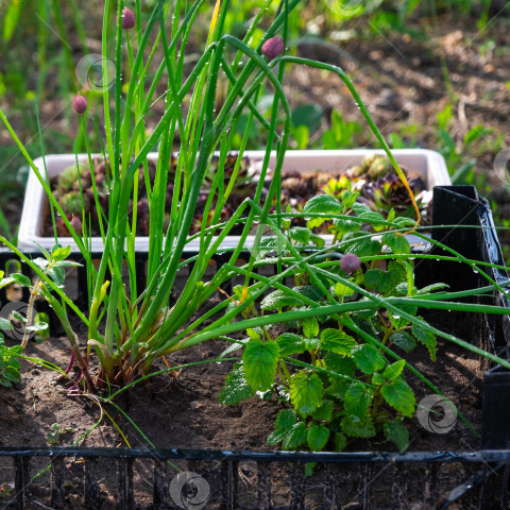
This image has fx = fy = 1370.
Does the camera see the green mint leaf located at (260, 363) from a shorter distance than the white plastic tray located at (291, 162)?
yes

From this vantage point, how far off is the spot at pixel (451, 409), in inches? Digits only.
40.3

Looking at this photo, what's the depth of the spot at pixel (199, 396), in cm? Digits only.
108.5

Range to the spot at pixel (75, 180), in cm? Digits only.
139.6

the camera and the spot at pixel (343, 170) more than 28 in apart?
yes

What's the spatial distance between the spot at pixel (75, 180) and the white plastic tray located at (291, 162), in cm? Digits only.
23.4

